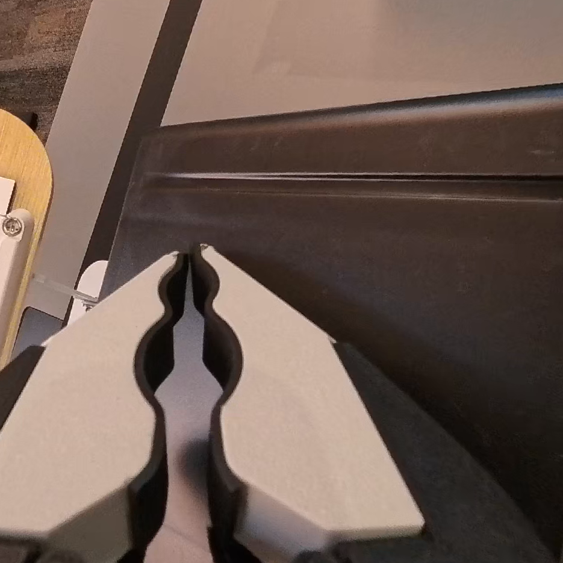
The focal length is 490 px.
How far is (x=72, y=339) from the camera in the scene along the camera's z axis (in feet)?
0.293

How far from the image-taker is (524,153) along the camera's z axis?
124mm

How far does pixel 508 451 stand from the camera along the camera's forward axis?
4.34 inches

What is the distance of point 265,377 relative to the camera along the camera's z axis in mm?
88

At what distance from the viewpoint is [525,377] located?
0.112 meters

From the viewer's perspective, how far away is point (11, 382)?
0.253 feet

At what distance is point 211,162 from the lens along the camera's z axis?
0.162 metres

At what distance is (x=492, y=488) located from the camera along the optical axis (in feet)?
0.244

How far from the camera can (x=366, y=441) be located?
78mm
